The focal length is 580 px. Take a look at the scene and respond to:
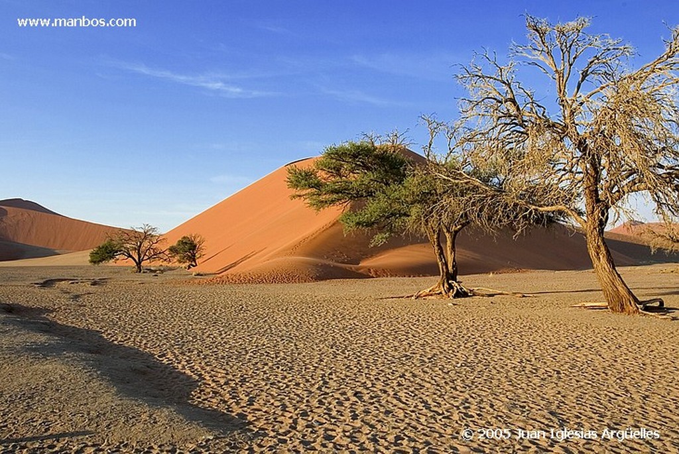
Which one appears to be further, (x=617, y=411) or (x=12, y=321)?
(x=12, y=321)

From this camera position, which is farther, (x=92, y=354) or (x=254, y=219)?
(x=254, y=219)

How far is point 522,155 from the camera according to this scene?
1587cm

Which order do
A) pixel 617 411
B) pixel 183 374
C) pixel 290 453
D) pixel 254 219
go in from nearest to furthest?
pixel 290 453 < pixel 617 411 < pixel 183 374 < pixel 254 219

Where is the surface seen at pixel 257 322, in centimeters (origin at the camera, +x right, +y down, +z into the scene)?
(-220, 256, 1543)

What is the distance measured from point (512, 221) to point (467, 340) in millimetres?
9845

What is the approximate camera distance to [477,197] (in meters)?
17.8

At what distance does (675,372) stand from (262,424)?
21.9 feet

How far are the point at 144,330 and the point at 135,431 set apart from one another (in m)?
8.32

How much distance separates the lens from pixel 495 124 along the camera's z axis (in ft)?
52.5

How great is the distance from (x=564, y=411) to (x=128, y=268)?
5519 centimetres

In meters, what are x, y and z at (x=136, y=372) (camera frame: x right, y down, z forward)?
(-3.15, 2.27, 8.95)

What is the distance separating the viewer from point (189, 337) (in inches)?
500

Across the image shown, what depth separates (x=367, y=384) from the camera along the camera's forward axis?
8.40 metres

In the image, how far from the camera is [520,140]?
16.0 meters

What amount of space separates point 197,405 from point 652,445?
513 cm

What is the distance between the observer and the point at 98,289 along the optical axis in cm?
2681

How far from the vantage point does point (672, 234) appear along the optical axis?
49.1 ft

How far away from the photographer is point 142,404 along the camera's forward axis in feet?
22.2

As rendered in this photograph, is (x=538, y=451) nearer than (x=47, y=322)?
Yes

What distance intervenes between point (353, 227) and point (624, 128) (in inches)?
504

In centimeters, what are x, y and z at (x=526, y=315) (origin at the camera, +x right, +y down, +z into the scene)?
(539, 257, 1662)

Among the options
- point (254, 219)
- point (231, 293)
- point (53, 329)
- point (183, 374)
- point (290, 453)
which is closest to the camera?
point (290, 453)
